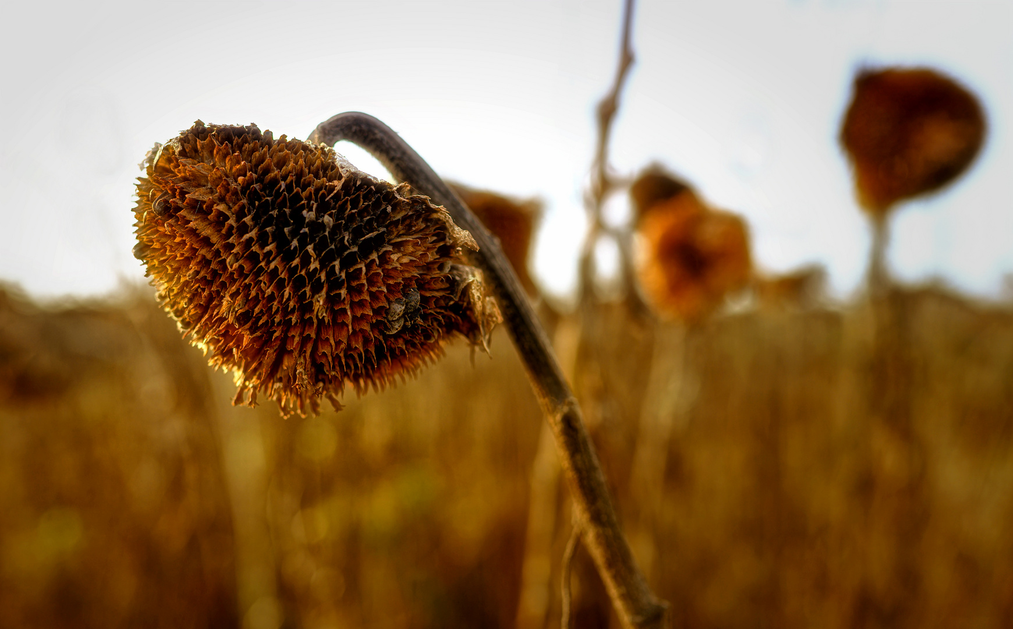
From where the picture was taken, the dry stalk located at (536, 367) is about 0.214m away.
